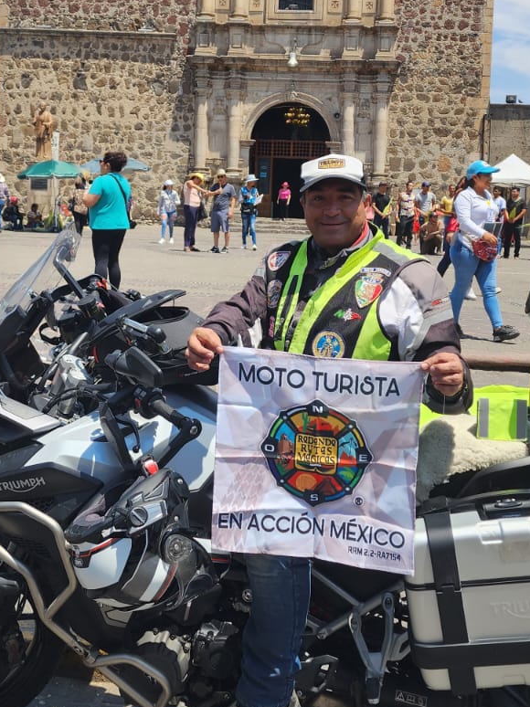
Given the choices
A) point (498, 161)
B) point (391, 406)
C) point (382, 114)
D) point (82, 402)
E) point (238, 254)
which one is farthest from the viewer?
point (498, 161)

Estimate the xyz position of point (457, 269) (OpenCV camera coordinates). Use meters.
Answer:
(1.88, -0.84, 9.02)

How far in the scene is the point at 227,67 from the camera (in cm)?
2607

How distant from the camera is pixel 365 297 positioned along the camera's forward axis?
265 centimetres

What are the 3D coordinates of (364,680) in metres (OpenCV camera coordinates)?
(0.28, 0.92, 2.83)

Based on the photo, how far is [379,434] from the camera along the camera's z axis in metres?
2.52

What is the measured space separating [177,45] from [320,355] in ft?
83.9

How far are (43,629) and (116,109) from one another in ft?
83.4

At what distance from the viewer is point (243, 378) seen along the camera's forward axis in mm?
2535

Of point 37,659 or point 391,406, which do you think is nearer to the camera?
point 391,406

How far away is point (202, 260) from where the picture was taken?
16.7m

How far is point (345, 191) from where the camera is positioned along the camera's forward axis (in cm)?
266

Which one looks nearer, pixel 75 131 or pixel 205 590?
pixel 205 590

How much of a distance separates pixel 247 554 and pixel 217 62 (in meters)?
25.0

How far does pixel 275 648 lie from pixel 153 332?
94 centimetres

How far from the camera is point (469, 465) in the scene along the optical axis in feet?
9.14

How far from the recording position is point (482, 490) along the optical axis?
275 centimetres

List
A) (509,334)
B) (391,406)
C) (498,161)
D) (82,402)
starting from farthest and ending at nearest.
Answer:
(498,161) → (509,334) → (82,402) → (391,406)

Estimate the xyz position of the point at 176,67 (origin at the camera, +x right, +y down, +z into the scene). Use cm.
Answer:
(-264, -855, 2652)

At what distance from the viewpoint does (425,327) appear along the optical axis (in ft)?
8.55

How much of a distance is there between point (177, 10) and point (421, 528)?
26102 mm

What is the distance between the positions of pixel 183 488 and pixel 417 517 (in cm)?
68

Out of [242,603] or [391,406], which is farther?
[242,603]
